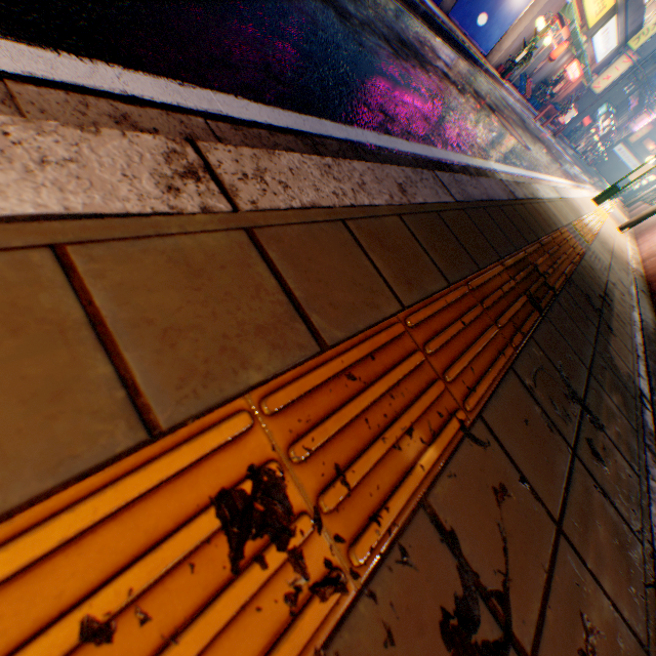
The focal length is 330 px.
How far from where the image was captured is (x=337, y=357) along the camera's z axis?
0.68 m

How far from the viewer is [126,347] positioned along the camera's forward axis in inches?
18.6

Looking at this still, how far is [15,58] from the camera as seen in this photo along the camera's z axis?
873 millimetres

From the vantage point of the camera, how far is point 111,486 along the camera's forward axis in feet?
1.24

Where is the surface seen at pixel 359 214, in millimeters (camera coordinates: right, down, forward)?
(101, -366, 1061)

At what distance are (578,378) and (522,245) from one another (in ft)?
3.18

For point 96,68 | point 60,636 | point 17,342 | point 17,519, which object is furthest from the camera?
point 96,68

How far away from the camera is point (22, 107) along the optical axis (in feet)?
2.62

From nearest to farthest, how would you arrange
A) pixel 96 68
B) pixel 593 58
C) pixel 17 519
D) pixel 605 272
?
pixel 17 519 < pixel 96 68 < pixel 605 272 < pixel 593 58

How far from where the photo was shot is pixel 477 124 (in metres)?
5.13

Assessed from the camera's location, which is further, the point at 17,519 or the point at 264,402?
the point at 264,402

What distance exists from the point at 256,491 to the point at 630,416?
1942 mm

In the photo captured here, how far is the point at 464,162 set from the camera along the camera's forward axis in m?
3.30

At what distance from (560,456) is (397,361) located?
0.67m

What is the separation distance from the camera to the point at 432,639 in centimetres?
51

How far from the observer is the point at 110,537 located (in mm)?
363

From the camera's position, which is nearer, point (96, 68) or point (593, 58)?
point (96, 68)

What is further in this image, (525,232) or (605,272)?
(605,272)

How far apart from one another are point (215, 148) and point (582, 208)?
23.3ft

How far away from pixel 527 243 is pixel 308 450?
7.36 feet

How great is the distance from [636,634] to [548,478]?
368 mm

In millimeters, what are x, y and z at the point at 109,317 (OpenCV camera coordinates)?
(-319, -16, 479)

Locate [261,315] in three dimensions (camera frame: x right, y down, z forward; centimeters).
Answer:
(-13, -2, 64)
